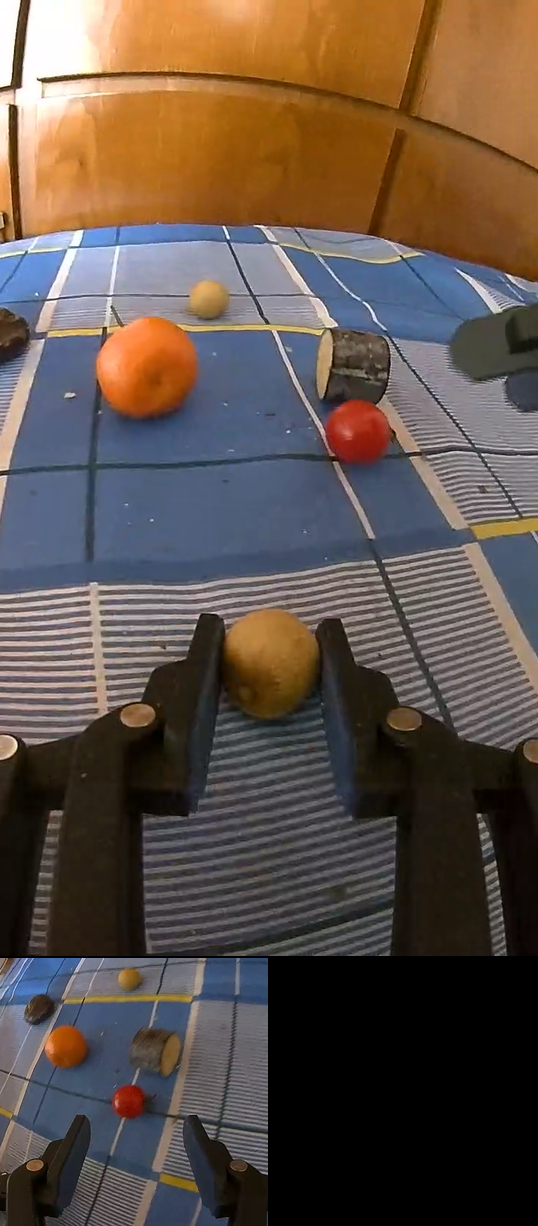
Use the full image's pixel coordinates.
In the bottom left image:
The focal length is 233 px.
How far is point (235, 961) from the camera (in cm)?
20.1
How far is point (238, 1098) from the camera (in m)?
0.154
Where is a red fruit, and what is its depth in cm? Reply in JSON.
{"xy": [129, 1101], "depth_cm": 16.9}
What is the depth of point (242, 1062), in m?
0.164
